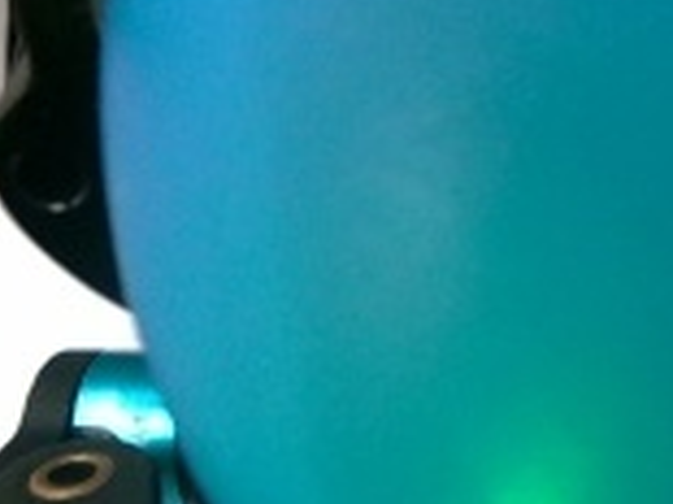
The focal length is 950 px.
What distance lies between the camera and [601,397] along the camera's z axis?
4.4cm

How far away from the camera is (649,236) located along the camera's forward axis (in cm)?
4.1

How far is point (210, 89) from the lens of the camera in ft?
0.153

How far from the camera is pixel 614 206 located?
0.041m

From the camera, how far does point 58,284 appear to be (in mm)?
283

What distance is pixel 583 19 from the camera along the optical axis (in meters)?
0.039

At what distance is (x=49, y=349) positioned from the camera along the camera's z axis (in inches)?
10.69

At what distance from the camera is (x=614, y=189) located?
0.041 meters

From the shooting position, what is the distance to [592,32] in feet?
0.129
